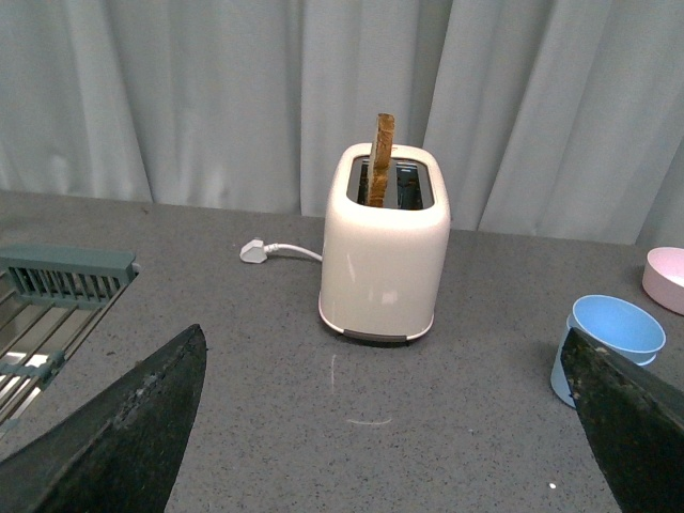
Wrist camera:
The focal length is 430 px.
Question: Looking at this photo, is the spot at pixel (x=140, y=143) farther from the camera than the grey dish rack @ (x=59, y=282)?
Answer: yes

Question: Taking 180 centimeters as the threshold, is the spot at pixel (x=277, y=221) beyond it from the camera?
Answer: no

